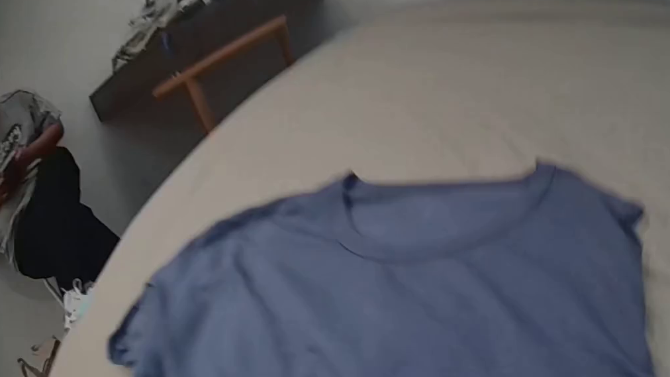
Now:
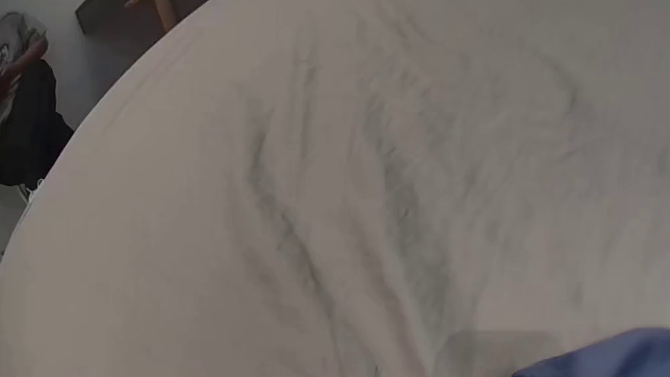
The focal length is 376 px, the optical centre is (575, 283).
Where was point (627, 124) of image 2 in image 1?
out of view
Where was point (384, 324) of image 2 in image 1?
out of view
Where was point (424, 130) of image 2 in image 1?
out of view
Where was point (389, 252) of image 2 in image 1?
out of view
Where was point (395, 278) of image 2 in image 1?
out of view
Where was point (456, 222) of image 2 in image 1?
out of view
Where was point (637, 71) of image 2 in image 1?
out of view
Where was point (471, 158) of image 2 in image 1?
out of view
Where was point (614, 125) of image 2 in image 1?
out of view
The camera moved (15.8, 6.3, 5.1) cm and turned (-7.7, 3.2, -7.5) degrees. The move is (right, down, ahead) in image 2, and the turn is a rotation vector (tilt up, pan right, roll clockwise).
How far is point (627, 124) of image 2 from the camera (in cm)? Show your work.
In image 1: out of view, so can't triangulate
Depth ≈ 23.7 cm
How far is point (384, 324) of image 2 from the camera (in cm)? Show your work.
In image 1: out of view, so can't triangulate
Depth ≈ 15.1 cm
